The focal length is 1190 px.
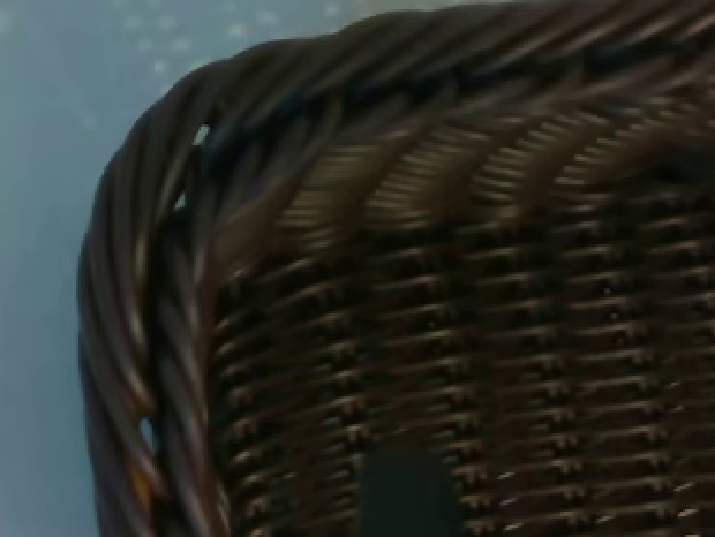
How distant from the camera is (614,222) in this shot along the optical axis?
0.899ft

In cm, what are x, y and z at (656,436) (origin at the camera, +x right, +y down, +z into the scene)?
(6.7, 3.7, 28.6)

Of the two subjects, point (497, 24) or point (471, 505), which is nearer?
point (497, 24)

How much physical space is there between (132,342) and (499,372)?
0.373 ft

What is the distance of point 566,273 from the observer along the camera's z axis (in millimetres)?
272

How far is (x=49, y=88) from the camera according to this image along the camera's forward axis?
245mm

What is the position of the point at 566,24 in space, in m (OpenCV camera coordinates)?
(0.033, -0.039, 0.189)

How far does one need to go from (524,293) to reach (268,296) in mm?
58

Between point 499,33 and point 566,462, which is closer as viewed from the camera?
point 499,33

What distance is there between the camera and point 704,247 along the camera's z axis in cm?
28.2

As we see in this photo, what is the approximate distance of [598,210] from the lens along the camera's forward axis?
0.893ft

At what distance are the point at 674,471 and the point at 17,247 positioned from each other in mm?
157

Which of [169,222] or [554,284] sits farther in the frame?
[554,284]

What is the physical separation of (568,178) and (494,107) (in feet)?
0.245

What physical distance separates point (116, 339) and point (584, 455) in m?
0.138

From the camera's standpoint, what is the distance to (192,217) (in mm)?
181

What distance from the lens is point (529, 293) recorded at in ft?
0.888

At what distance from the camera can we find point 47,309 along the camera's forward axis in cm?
25.2

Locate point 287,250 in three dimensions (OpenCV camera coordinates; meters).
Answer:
(-0.015, -0.004, 0.252)

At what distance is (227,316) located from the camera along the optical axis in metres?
0.251

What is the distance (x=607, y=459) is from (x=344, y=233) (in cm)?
8.1
